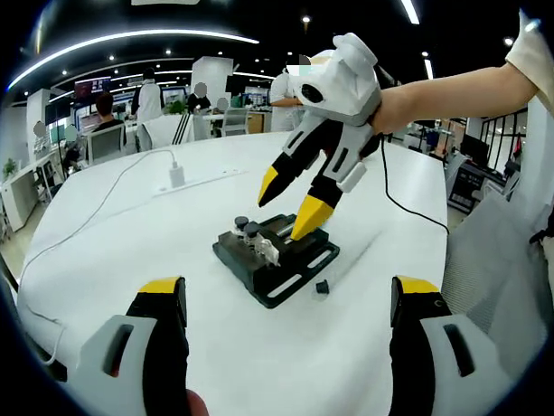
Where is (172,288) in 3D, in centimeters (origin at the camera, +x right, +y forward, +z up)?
(-5.6, 8.4, -4.4)

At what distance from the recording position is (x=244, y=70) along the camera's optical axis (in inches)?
184.99

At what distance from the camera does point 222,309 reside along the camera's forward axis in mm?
191

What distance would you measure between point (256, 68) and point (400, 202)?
610.8 centimetres

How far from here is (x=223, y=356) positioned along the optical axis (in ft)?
0.462

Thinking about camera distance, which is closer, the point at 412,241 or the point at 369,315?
the point at 369,315

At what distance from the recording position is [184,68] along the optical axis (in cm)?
413.8

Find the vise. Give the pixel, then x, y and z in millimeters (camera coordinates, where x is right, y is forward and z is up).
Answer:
(277, 253), at (0, 218, -53)

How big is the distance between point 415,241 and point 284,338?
30.9 cm

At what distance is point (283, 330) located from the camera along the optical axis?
6.86 inches

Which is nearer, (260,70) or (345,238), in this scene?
(345,238)

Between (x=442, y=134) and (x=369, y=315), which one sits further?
(x=442, y=134)

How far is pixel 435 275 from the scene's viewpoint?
223 millimetres

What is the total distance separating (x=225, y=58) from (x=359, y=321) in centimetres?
583.6

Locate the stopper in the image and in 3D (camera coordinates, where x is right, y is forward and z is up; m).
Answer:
(323, 287), at (0.055, 0.215, -0.097)

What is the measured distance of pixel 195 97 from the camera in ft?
10.527

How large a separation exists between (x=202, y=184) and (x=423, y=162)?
135.4cm

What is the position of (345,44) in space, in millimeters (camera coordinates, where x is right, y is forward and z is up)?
(56, 108, 135)

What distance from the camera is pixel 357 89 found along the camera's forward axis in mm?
129
